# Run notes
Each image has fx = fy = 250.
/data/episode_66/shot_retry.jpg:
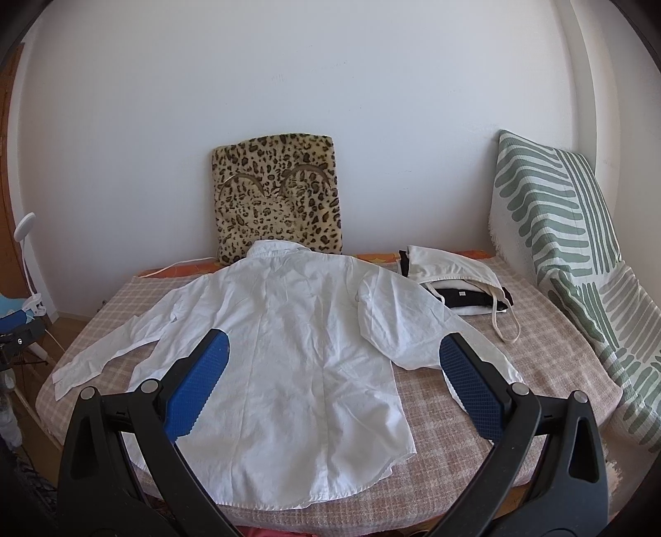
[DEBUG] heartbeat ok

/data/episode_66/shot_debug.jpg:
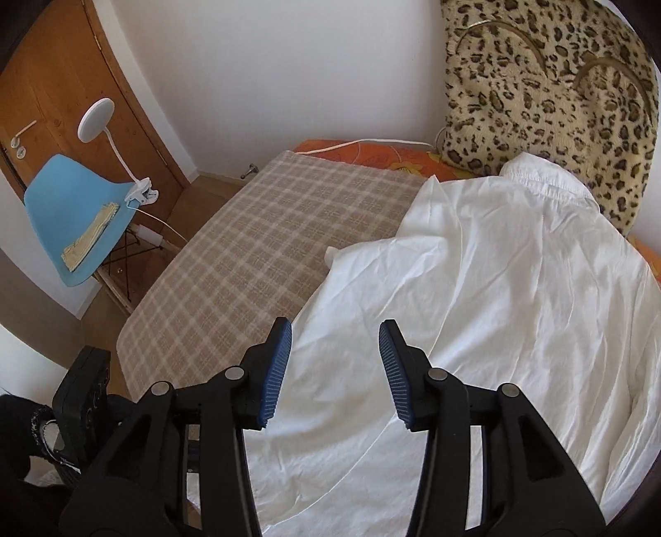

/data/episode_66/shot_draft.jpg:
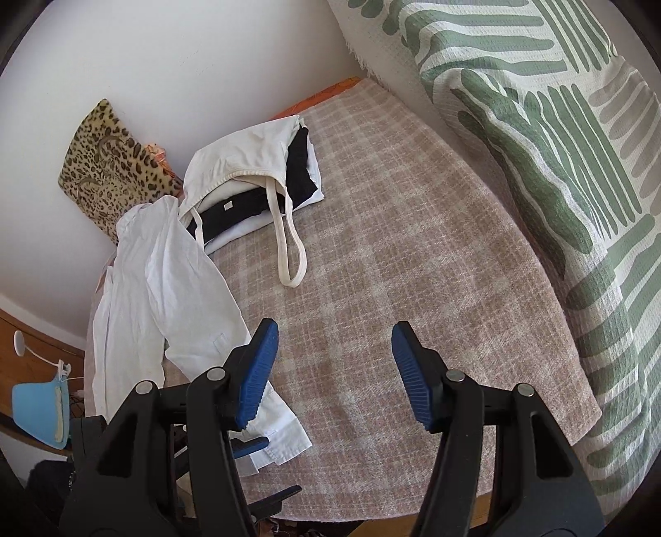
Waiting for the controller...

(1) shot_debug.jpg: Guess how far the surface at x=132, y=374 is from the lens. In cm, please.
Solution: 30.3 centimeters
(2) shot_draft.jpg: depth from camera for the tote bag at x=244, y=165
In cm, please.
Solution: 27.7 centimeters
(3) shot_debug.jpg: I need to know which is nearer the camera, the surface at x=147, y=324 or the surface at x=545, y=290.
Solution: The surface at x=545, y=290
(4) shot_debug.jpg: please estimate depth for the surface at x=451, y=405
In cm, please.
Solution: 6.4 centimeters
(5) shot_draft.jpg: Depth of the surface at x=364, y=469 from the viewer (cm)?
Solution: 14.5 centimeters
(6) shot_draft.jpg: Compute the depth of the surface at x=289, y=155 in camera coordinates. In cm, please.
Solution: 27.8 centimeters
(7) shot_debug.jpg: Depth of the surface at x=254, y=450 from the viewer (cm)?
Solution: 18.7 centimeters
